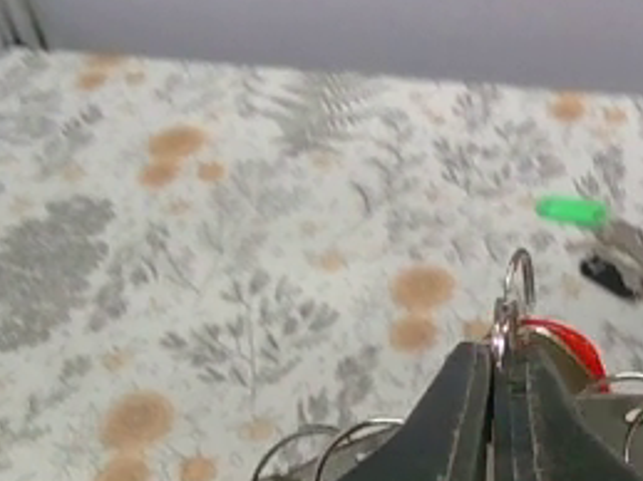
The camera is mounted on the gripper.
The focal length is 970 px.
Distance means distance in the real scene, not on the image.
Question: The spot at pixel column 425, row 92 is how far from the spot at pixel column 549, row 13?
Answer: 0.123 m.

Question: From the camera, how far is the spot at pixel column 616, row 472?
Answer: 0.089 m.

Question: Which lies at the greater depth: the spot at pixel column 572, row 435 or the spot at pixel column 224, row 145?
Answer: The spot at pixel column 224, row 145.

